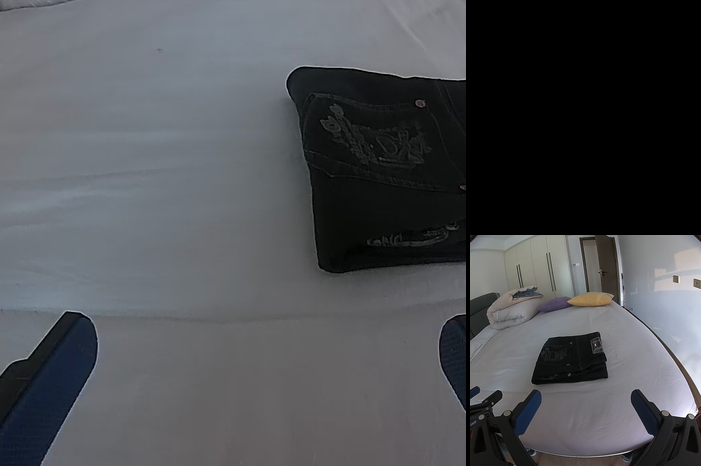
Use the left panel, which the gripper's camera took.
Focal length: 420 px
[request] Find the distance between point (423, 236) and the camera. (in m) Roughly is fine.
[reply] It's about 0.29 m away.
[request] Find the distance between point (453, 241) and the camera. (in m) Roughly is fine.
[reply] It's about 0.29 m away.
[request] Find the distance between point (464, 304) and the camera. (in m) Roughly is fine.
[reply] It's about 0.27 m away.
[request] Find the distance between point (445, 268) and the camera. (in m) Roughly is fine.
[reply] It's about 0.30 m away.
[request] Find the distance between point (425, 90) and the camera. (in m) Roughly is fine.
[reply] It's about 0.45 m away.
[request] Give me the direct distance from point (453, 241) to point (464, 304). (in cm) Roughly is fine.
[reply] 5 cm or so.
